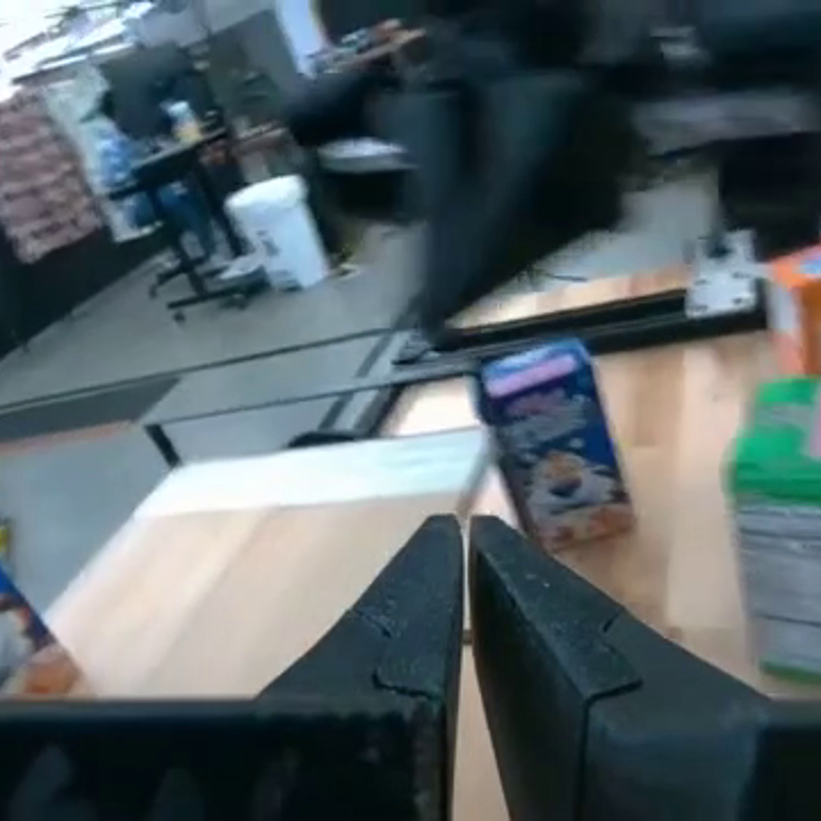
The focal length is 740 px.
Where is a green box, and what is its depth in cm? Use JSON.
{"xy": [792, 489], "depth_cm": 28.7}
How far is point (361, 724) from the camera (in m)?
0.035
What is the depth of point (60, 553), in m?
2.528
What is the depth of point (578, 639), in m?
0.068
